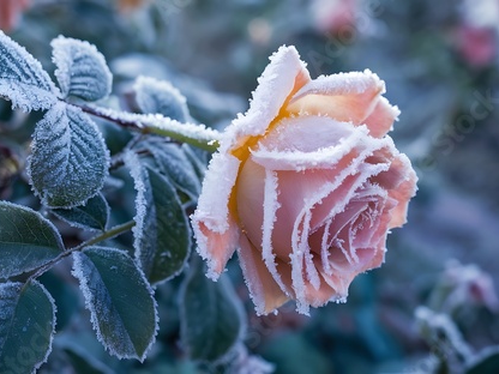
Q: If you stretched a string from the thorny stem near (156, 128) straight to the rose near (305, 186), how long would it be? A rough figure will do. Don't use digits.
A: six centimetres
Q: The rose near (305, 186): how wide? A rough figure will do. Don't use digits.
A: eight centimetres
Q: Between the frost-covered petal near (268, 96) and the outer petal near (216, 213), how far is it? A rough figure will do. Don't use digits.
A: four centimetres
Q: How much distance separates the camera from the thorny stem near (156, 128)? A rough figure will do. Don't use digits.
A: thirty-three centimetres
